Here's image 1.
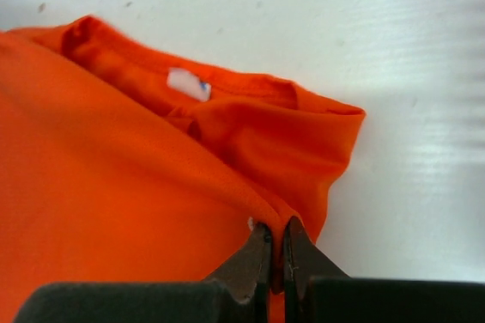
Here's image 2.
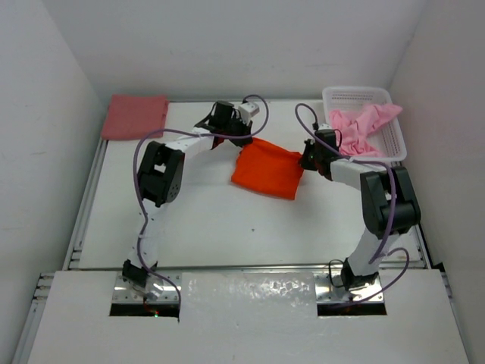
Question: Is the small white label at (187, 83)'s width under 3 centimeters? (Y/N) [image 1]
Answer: Y.

